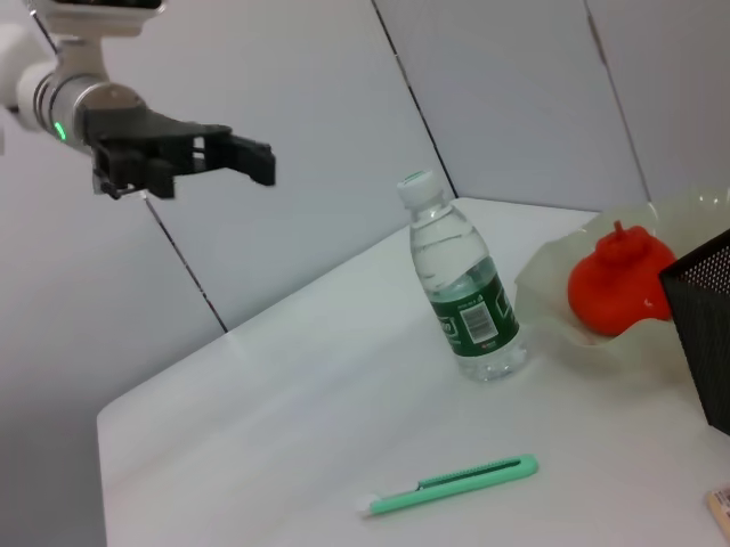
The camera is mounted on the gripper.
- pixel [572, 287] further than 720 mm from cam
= No.
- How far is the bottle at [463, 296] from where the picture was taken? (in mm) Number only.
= 534
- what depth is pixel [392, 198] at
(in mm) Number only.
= 1037
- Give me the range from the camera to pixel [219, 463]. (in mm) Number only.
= 646
